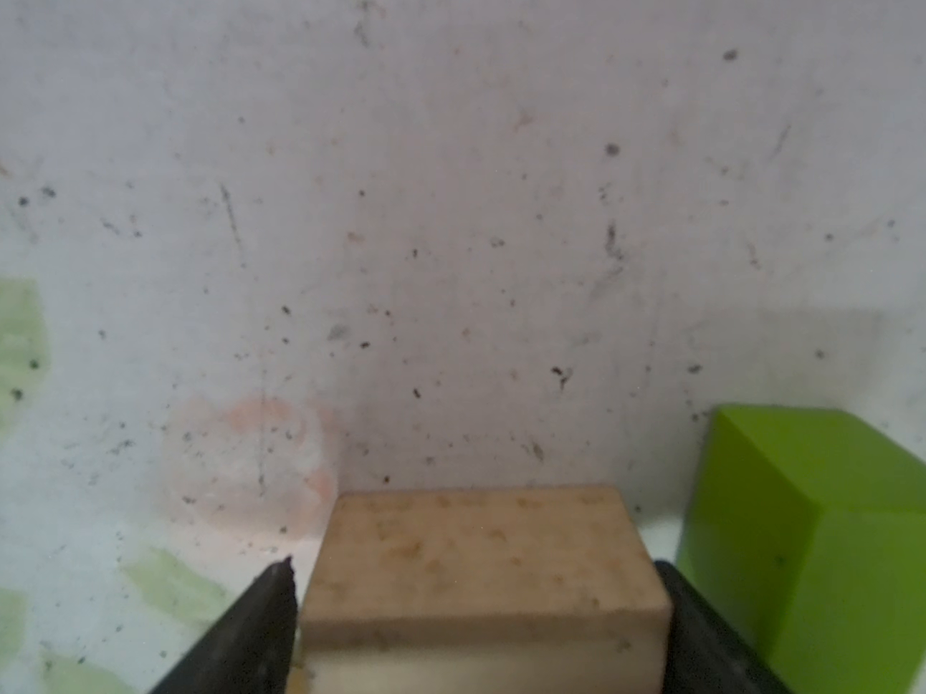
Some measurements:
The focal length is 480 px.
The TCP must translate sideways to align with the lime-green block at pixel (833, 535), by 6 centimeters right.
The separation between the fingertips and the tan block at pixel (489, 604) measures 2 centimeters.
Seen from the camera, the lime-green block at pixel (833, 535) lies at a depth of 7 centimeters.
